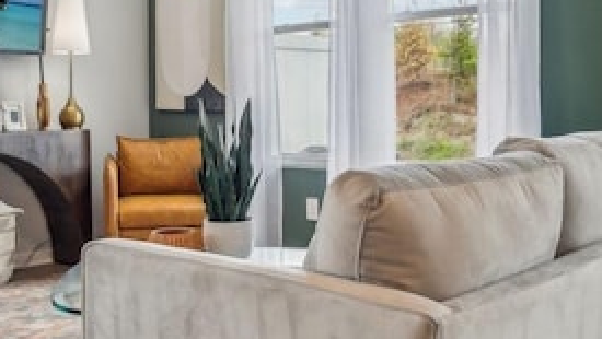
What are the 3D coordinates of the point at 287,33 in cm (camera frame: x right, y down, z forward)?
(-8, -82, 481)

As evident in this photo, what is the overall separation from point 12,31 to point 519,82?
2817mm

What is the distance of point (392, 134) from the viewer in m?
4.26

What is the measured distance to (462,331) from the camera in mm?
1276

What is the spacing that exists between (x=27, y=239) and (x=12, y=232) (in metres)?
0.54

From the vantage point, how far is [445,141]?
13.7 ft

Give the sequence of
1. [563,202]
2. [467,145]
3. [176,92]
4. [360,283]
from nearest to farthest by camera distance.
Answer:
1. [360,283]
2. [563,202]
3. [467,145]
4. [176,92]

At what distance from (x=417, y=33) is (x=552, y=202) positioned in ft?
8.76

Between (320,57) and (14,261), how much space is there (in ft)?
7.16

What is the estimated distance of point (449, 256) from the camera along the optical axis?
1397 mm

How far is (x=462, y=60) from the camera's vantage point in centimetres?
410

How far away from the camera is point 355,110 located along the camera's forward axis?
430 centimetres

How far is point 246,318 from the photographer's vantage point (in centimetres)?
146

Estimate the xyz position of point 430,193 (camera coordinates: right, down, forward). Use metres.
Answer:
(0.22, 0.04, 1.43)

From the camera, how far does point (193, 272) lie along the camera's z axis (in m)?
1.55

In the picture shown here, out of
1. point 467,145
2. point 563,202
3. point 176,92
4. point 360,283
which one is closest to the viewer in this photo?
point 360,283

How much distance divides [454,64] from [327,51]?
0.82 m

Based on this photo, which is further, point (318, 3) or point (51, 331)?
point (318, 3)

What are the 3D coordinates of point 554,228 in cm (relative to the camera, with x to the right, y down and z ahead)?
(51, 12, 171)

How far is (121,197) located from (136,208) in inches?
13.6

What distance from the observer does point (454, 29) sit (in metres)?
4.11

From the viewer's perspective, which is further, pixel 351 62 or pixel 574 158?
pixel 351 62
